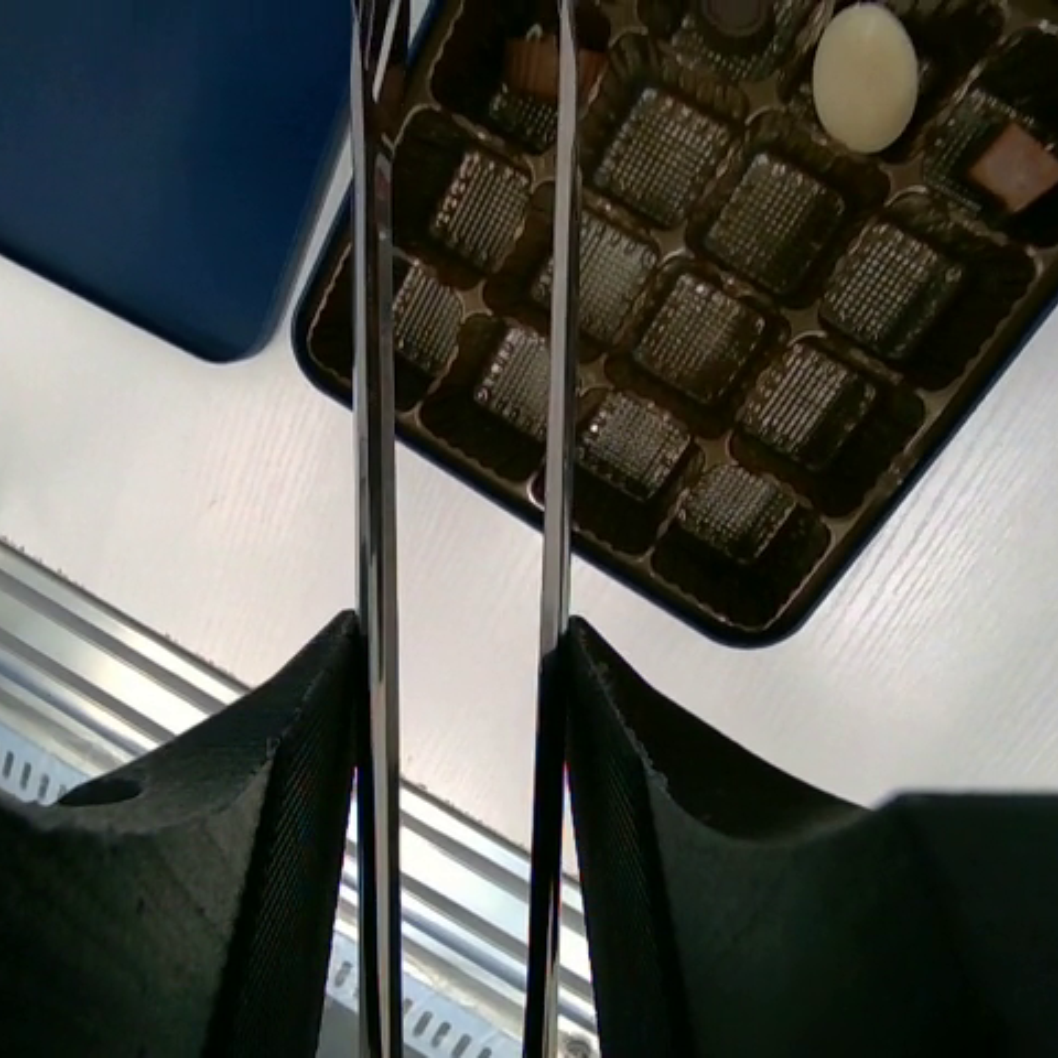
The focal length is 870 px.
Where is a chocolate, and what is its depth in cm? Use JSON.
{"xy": [1015, 166], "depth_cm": 22.4}
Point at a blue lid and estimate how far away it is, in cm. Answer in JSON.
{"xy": [133, 148], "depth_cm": 32.9}
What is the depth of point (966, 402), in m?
0.225
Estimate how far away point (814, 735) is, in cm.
31.8
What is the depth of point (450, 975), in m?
0.396
